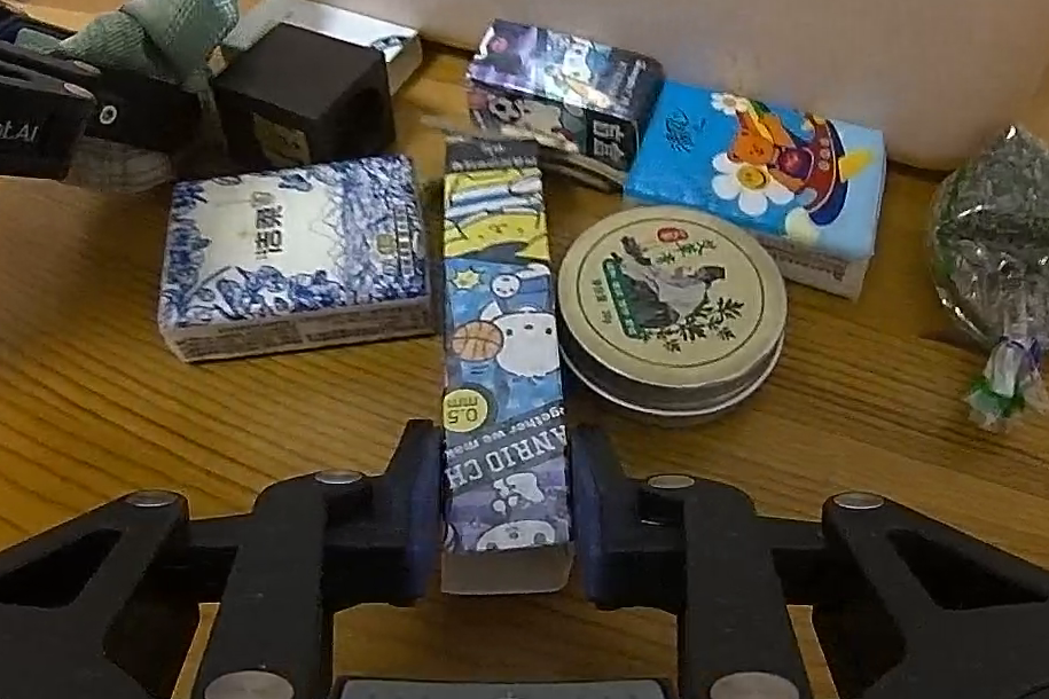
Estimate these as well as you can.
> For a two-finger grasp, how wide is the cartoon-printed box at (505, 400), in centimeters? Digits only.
2.0
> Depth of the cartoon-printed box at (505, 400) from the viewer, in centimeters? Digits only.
14.6
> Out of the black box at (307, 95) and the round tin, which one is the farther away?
black box
